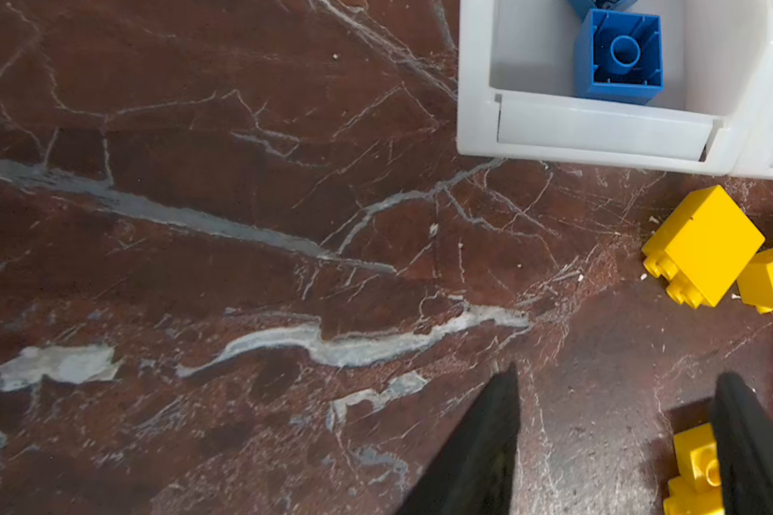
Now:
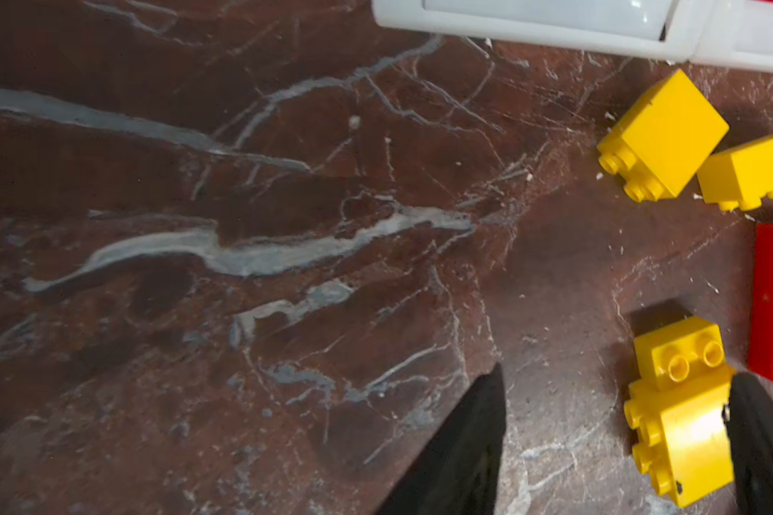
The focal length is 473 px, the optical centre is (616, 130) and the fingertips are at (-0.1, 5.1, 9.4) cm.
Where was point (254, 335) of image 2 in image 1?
[345, 420]
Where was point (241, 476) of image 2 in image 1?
out of view
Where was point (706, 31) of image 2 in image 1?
[744, 152]
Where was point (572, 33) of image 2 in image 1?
[622, 156]
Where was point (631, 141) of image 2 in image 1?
[673, 254]
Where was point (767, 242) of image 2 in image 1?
out of view
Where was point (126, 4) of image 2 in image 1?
[263, 134]
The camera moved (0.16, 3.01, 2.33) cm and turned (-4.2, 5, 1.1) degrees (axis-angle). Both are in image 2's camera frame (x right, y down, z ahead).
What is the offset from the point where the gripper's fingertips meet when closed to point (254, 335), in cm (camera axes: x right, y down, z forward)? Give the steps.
Same point in image 1: (345, 420)
Lens distortion: small, but non-square pixels can throw off triangulation
Depth ≈ 15.8 cm
Right of the camera ≈ -12.1 cm
Down from the camera ≈ 6.4 cm
From the fingertips = (right, down, depth) − fingertips = (-12.1, 6.4, 15.8) − (-0.1, 5.1, 9.4) = (-12.0, 1.3, 6.4) cm
Between the fingers? no
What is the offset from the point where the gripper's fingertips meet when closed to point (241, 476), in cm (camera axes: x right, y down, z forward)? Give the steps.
Same point in image 1: out of view, so can't triangulate
Depth ≈ 15.1 cm
Right of the camera ≈ -12.0 cm
Down from the camera ≈ 10.4 cm
From the fingertips = (right, down, depth) − fingertips = (-12.0, 10.4, 15.1) − (-0.1, 5.1, 9.4) = (-11.9, 5.3, 5.7) cm
Between the fingers? no
